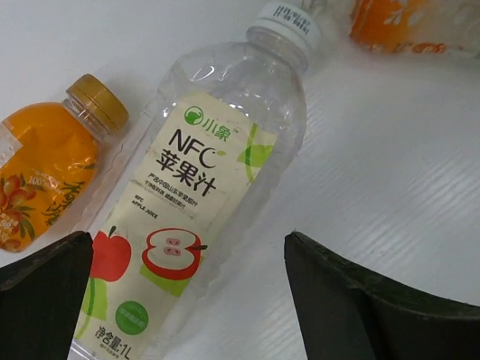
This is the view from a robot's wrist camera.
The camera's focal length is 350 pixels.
Would moving the long orange plastic bottle at (416, 14) a bit to the right, as the camera sees it, bring it sideways closer to the small squat orange plastic bottle at (28, 177)?
(1) yes
(2) no
(2) no
When pixel columns are numbered from the right, which object has the smaller column index, the small squat orange plastic bottle at (28, 177) or the long orange plastic bottle at (416, 14)?
(1) the long orange plastic bottle
(2) the small squat orange plastic bottle
(1) the long orange plastic bottle
